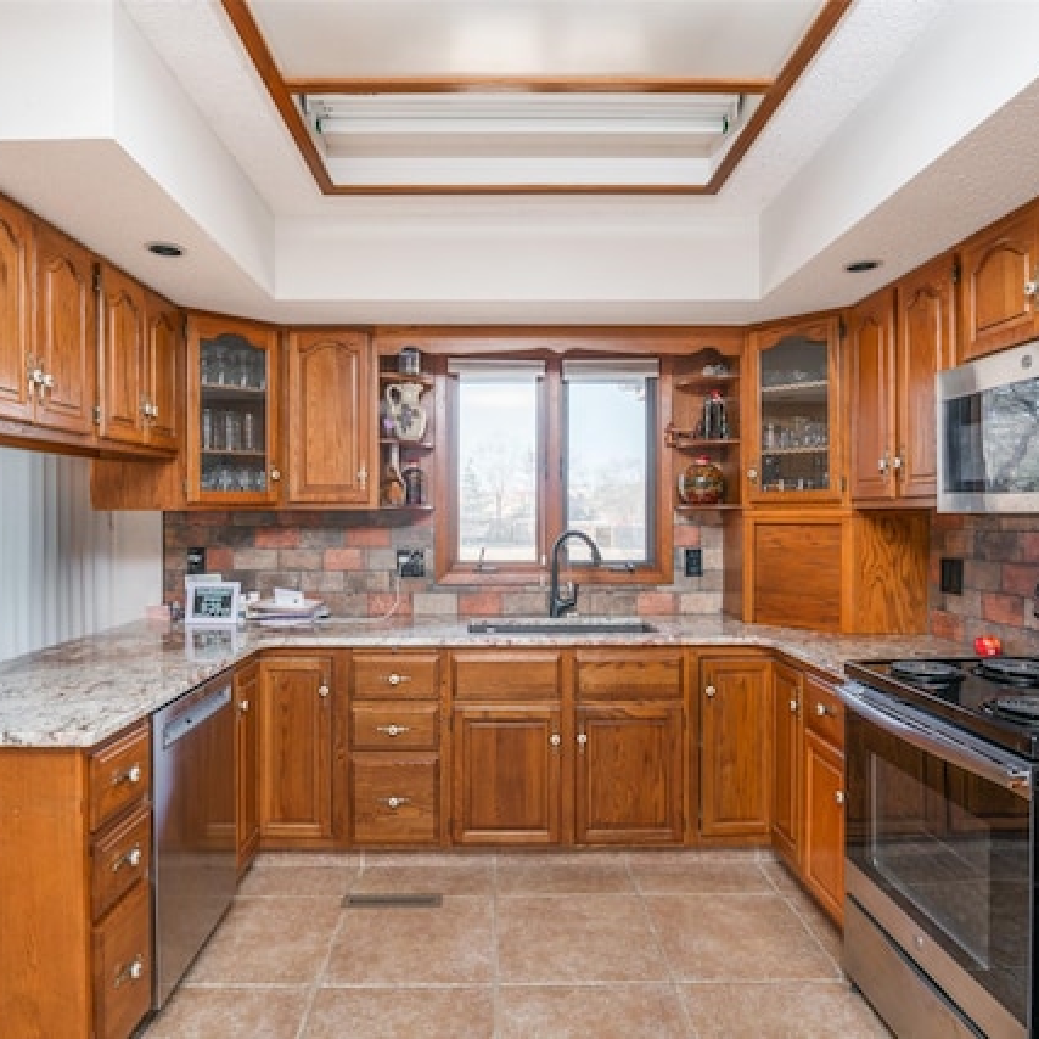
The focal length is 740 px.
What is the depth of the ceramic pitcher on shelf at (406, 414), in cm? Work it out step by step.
Edge pixels: (405, 381), (406, 441)
Real span ≈ 27.0 cm
Span in pixels = √((406 - 405)² + (441 - 381)²) = 60 px
Distance = focal length × real span / span in pixels = 740 × 27.0 / 60 = 333.0 cm
